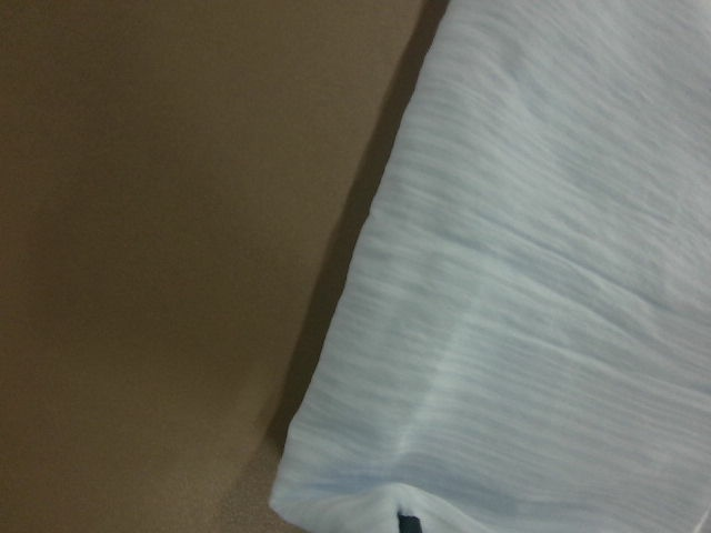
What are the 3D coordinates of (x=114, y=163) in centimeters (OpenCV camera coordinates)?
(-6.7, -3.0, 14.4)

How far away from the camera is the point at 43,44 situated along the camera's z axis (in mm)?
137

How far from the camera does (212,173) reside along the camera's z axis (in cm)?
15.1

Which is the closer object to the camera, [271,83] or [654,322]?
[271,83]

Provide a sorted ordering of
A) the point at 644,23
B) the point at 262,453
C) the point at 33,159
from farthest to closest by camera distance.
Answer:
the point at 644,23, the point at 262,453, the point at 33,159

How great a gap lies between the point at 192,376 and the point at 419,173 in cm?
9.4

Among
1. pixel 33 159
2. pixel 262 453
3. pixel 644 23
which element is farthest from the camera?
pixel 644 23

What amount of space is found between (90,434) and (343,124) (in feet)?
0.389

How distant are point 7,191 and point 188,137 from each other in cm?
5.0

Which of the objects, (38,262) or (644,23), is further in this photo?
(644,23)

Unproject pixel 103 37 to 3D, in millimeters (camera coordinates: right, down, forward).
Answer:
(-69, -64, 141)

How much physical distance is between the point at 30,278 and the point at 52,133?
4.0 cm

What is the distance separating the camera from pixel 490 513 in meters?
0.183

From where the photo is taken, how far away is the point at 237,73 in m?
0.151

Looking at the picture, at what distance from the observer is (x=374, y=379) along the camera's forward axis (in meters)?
0.164

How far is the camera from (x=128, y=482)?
0.153 meters

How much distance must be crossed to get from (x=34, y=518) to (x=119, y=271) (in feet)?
0.245

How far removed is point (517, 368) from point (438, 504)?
0.177 ft

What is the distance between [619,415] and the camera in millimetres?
194

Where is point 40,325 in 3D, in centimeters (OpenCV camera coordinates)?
(-8.8, 1.6, 14.3)

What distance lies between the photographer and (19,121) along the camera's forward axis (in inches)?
5.42

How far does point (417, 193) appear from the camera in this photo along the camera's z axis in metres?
0.165

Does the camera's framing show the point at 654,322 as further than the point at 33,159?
Yes
